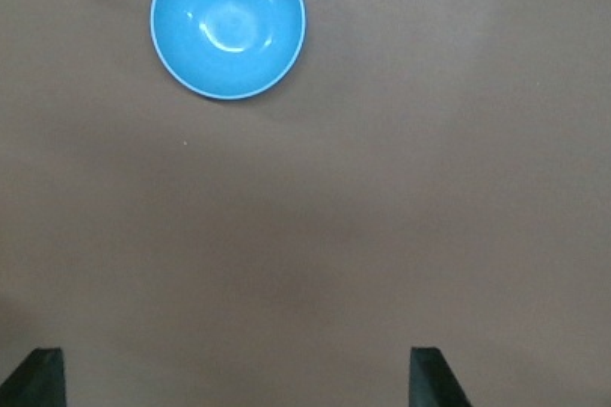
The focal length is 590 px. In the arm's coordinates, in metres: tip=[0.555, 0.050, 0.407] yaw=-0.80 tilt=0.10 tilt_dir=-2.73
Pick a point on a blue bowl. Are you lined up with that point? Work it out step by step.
Blue bowl: at (227, 5)
Spot straight below the gripper: (280, 128)
Gap right in the image ≈ -0.046 m
Gap up in the image ≈ 0.117 m
Image right, in the arm's axes = (cos(yaw), sin(yaw)) = (cos(-0.80), sin(-0.80)) = (0.697, -0.717)
Image up, in the arm's axes = (-sin(yaw), cos(yaw)) = (0.717, 0.697)
Move = gap right * image right + gap up * image up = -0.046 * (0.697, -0.717) + 0.117 * (0.717, 0.697) = (0.052, 0.115) m
Goal = tip + move = (0.555, 0.050) + (0.052, 0.115) = (0.607, 0.165) m
Distance to move = sqrt(0.052^2 + 0.115^2) = 0.126 m
Lined up (within 0.02 m)? 0.126 >= 0.02, so no
